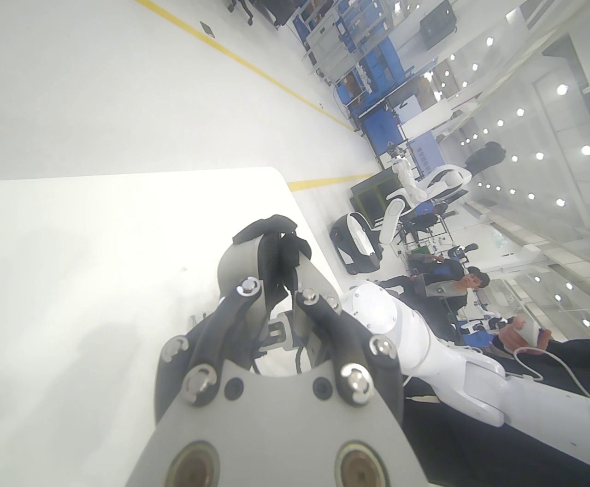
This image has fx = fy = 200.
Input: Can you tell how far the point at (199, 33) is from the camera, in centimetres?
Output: 184.0 centimetres.
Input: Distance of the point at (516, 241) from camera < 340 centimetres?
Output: No.
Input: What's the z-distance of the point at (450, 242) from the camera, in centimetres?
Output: 545.0 centimetres.
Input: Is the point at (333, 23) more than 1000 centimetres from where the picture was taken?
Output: No.
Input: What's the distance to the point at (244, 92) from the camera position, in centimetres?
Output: 206.8 centimetres.
